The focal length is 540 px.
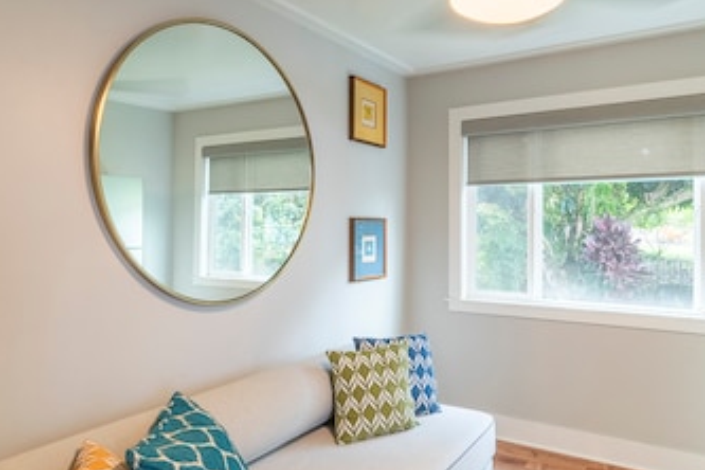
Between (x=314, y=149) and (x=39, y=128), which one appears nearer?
(x=39, y=128)

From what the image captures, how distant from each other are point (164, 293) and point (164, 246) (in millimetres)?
193

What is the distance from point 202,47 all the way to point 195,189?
630 mm

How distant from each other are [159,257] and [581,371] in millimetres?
2579

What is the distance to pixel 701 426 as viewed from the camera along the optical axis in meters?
2.99

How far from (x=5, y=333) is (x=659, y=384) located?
10.6ft

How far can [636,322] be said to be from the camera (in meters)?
3.17

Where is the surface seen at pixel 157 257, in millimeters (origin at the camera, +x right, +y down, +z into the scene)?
(-798, 88, 2243)

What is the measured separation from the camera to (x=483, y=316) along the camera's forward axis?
3698mm

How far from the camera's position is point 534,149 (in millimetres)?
3502

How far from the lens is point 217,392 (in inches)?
89.6

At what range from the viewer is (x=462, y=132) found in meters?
3.76

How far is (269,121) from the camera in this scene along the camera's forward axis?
276 centimetres

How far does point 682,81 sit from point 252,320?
2.69 m

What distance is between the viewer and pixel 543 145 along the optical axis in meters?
3.47

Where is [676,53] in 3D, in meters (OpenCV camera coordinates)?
(1.84, -1.03, 3.03)

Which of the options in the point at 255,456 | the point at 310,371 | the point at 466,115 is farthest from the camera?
the point at 466,115

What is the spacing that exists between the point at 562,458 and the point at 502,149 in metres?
2.00

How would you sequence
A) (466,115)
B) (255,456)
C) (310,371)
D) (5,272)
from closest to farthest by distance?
1. (5,272)
2. (255,456)
3. (310,371)
4. (466,115)

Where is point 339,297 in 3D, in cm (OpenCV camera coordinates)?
(-7, 38, 331)

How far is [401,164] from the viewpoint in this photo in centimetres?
392

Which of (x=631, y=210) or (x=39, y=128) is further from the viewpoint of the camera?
(x=631, y=210)

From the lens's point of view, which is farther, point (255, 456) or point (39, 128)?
point (255, 456)
